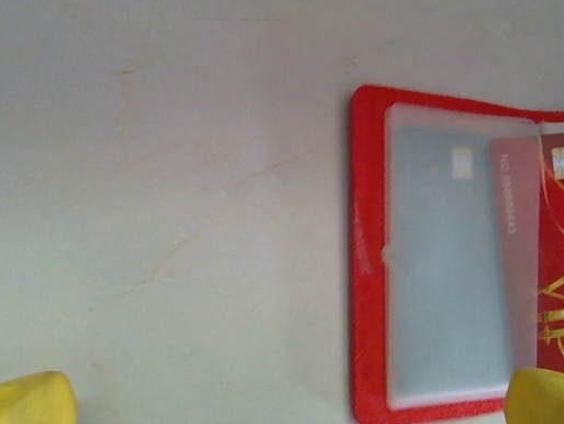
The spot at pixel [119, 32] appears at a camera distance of 4.8 in.
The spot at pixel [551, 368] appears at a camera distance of 5.7 in.
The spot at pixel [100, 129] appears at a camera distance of 4.6 in.
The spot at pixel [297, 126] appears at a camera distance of 5.3 in.
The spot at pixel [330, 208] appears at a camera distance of 5.3 in.
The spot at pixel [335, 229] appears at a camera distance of 5.3 in.
